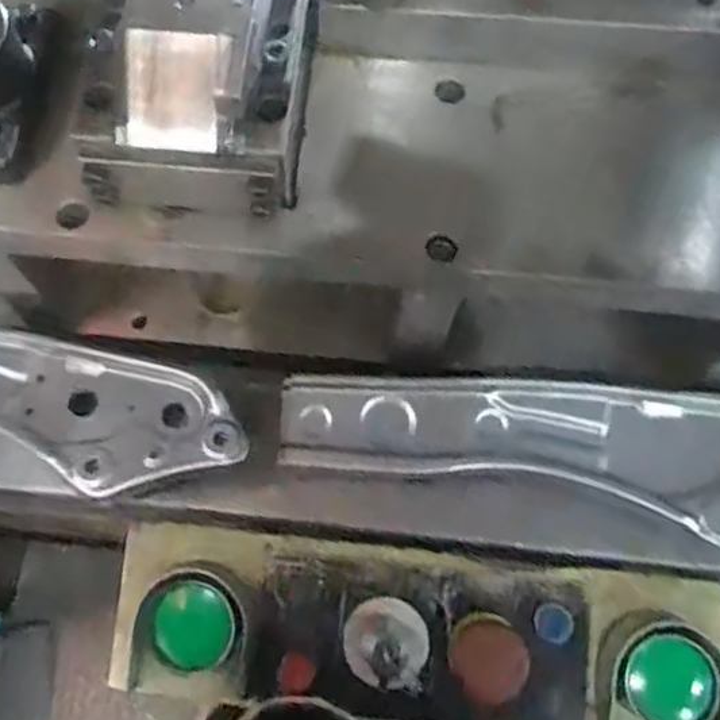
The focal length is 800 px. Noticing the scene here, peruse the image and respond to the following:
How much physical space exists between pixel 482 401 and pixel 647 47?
0.954ft

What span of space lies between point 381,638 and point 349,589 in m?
0.044

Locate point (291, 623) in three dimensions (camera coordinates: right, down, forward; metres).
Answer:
(-0.057, 0.211, 0.666)

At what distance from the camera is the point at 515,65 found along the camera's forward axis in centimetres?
55.1

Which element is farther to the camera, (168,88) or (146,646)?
(146,646)

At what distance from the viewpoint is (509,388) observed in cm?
66.7

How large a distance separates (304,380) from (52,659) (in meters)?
0.903

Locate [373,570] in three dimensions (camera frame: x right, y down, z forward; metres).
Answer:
(0.010, 0.172, 0.680)

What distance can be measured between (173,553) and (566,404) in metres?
0.343

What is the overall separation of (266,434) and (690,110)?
1.330ft

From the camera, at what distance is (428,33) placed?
0.527 m

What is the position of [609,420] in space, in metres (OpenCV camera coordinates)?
(0.197, 0.047, 0.658)

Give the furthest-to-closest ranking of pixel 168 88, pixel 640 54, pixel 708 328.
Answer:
pixel 708 328, pixel 640 54, pixel 168 88

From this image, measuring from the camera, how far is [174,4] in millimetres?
435

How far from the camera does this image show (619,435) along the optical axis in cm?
65.4

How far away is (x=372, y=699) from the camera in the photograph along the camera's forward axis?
65.1 centimetres

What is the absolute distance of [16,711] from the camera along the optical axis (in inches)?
49.79

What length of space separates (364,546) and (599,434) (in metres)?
0.211

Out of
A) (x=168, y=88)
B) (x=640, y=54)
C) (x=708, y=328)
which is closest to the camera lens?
(x=168, y=88)

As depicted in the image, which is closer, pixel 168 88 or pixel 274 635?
pixel 168 88

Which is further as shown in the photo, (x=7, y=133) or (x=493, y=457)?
(x=493, y=457)

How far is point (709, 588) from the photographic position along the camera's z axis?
2.253 feet

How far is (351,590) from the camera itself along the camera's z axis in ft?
2.216
